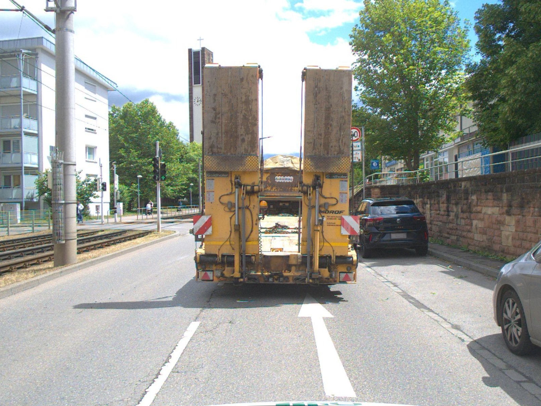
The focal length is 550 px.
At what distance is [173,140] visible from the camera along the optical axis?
65.8 m

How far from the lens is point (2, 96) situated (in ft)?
150

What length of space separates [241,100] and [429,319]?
13.2ft

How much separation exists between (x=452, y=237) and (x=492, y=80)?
21.9 feet

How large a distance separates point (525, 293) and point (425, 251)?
31.0 feet

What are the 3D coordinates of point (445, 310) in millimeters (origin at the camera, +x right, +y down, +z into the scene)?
(2451, 1438, 7565)

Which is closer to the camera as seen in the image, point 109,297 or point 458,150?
point 109,297

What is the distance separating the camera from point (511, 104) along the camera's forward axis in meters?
15.5

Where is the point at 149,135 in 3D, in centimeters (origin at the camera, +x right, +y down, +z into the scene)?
(-1430, -757, 6496)

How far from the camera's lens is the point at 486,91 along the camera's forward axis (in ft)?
63.4

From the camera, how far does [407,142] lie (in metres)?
26.0

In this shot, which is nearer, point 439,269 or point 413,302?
point 413,302

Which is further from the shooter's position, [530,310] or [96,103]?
[96,103]

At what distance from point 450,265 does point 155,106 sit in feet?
191

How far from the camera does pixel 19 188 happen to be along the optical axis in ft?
147

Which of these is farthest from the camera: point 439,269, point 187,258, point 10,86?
point 10,86

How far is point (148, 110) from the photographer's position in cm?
6522

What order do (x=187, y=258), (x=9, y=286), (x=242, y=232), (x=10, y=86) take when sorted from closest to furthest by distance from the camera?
(x=242, y=232), (x=9, y=286), (x=187, y=258), (x=10, y=86)

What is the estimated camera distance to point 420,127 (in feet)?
79.3

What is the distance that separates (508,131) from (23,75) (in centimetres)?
4060

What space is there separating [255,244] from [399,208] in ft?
22.8

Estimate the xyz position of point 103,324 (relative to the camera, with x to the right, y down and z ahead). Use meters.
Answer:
(-2.06, 1.43, 6.85)

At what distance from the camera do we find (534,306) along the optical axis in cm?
503
